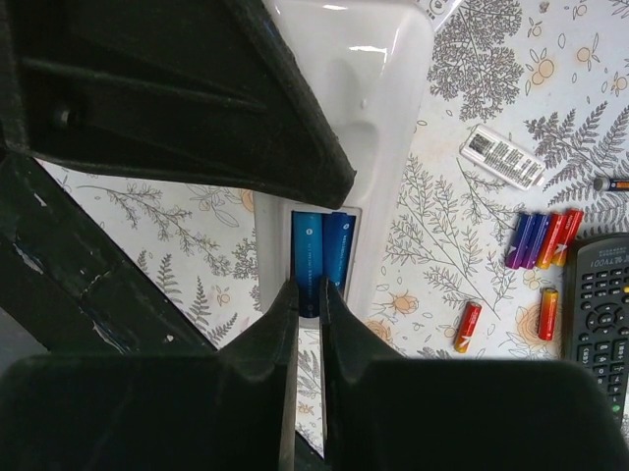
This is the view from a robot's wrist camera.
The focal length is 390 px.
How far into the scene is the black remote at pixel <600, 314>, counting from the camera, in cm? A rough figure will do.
~28cm.

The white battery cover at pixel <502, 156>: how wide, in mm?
~24mm.

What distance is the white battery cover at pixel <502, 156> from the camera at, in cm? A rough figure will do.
~27cm.

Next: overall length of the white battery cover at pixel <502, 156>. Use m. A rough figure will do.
~0.06m.

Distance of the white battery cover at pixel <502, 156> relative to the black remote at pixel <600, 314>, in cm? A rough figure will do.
~14cm.

